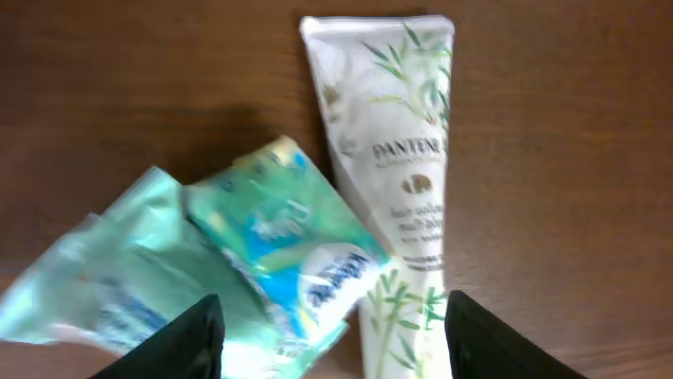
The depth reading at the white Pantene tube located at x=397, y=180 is 0.151 m.
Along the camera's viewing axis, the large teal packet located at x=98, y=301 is 0.117 m out.
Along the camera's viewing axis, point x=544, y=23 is 0.206 m out.
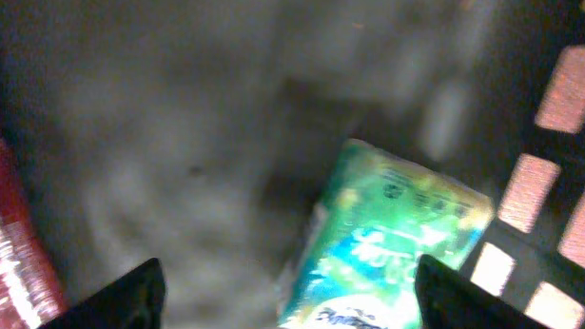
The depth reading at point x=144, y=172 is 0.118 m.
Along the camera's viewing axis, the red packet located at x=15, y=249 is 0.107 m out.
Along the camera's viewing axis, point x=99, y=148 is 0.113 m out.
